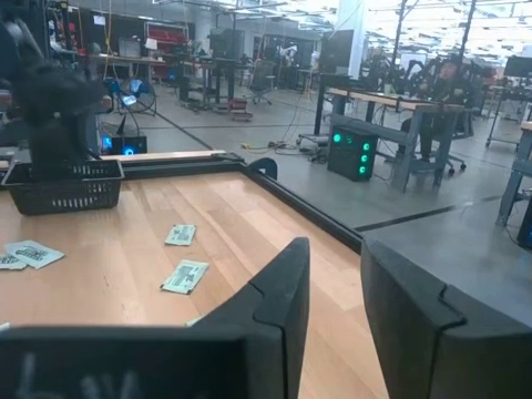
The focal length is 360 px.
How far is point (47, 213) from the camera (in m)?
0.53
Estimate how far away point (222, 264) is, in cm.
45.9
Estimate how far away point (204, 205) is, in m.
0.63
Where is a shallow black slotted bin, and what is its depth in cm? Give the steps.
Position in the image: (82, 186)
Edges: (62, 164), (64, 211)
Size in pixels = √((64 − 62)² + (211 − 164)²) = 47 px
Physical size ≈ 7.2 cm
Distance = focal length × physical size ÷ size in pixels = 360 × 7.2 ÷ 47 = 55.1 cm
